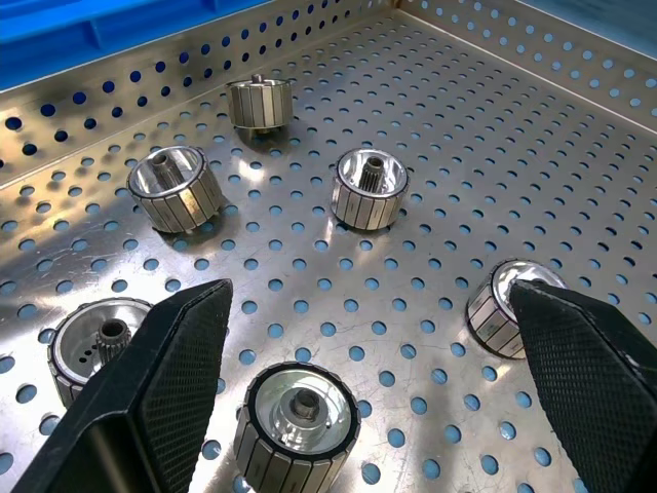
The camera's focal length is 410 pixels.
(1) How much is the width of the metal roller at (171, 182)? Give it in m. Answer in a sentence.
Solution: The metal roller at (171, 182) measures 0.033 m across.
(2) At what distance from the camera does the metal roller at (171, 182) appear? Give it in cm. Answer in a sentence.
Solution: The distance from the camera to the metal roller at (171, 182) is 17.8 cm.
